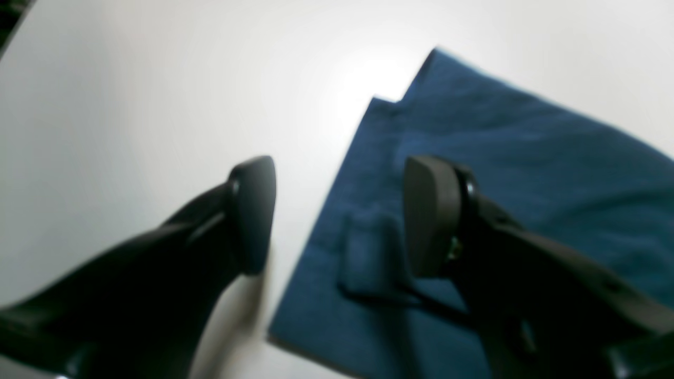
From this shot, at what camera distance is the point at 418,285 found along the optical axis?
5.57 inches

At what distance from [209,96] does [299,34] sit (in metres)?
0.073

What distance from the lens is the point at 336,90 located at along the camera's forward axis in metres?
0.182

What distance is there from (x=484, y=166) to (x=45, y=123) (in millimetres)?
275

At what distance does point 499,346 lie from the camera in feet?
0.243

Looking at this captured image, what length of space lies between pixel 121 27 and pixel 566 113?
0.298m

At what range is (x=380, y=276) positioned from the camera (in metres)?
0.143

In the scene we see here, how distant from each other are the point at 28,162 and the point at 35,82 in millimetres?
59

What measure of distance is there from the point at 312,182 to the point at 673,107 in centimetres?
22.9

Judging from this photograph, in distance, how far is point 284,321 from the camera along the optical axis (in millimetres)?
141

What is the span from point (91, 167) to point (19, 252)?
2.36 inches

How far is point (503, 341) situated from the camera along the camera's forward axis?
0.072 m

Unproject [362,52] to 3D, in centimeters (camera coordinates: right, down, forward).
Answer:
(1.3, -9.3, 18.9)

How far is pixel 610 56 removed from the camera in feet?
0.603

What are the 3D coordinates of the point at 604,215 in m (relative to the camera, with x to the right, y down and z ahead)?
(0.142, 0.012, 0.153)

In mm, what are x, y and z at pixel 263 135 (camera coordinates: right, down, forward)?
(-48, -35, 175)

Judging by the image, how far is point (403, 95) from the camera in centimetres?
17.7

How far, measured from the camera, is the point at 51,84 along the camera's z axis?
0.188 m
